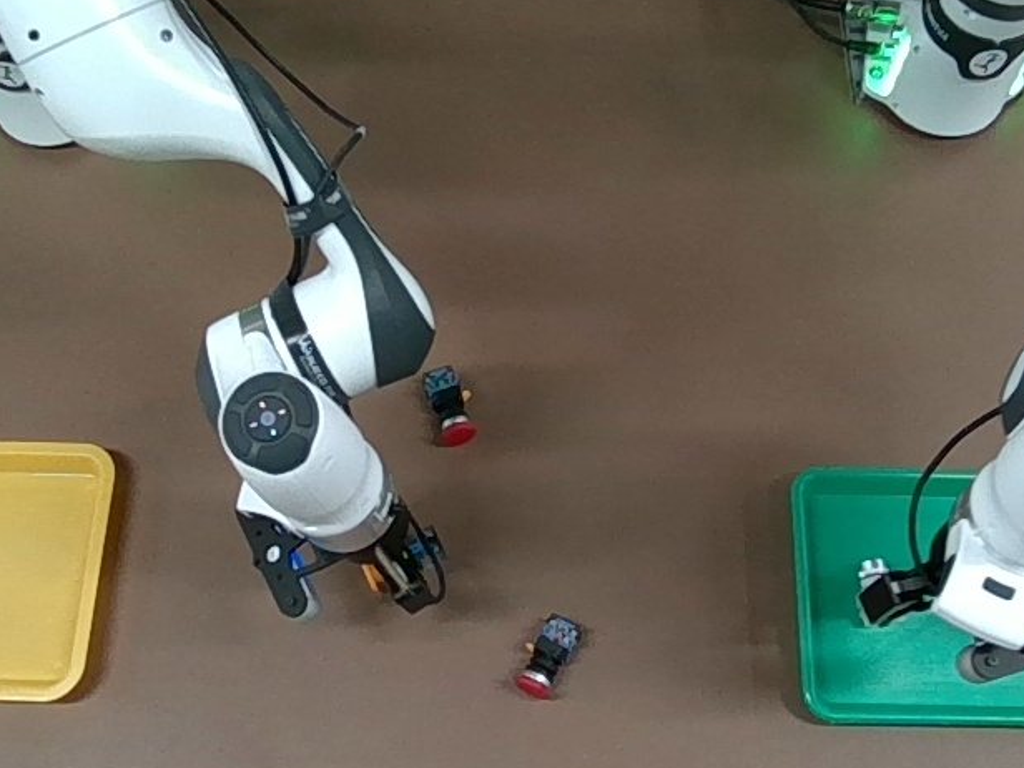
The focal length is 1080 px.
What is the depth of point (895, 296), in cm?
119.0
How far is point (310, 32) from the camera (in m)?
1.334
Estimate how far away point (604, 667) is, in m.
1.056
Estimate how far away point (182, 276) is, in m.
1.218
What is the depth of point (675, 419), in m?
1.145
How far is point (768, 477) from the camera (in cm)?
112.1
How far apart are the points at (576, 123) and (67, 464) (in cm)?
68.8
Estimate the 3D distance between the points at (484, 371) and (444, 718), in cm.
36.9
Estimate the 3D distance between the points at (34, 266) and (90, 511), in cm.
31.9
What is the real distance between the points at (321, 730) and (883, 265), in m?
0.786
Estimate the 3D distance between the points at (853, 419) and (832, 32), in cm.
50.7
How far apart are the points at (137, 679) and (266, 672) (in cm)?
12.7
